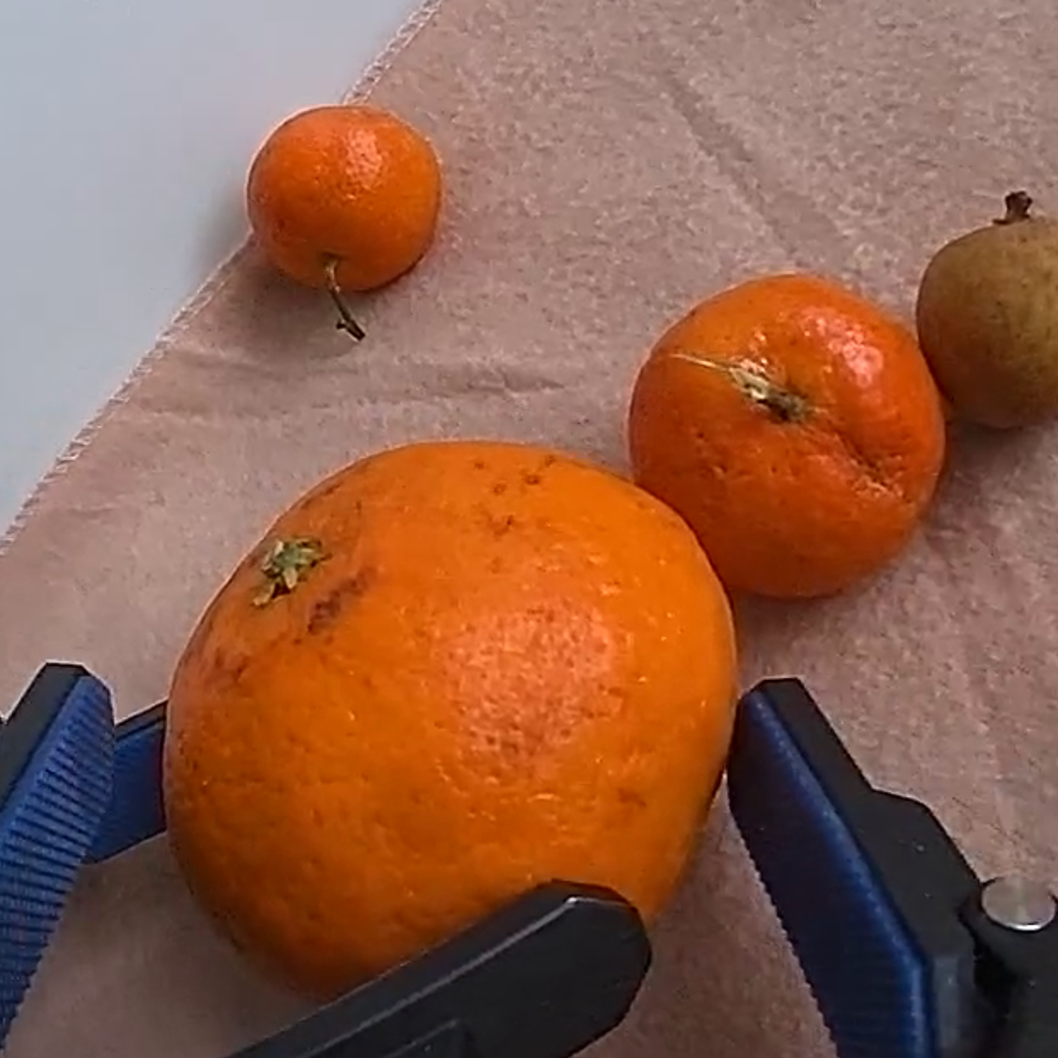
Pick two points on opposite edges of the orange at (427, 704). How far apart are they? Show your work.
Physical span ~ 6.5 cm
Edge pixels: (163, 769), (733, 631)
Span in pixels = sqrt((733 - 163)**2 + (769 - 631)**2) = 586 px
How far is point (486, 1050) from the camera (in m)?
0.08
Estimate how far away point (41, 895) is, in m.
0.09
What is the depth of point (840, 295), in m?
0.12
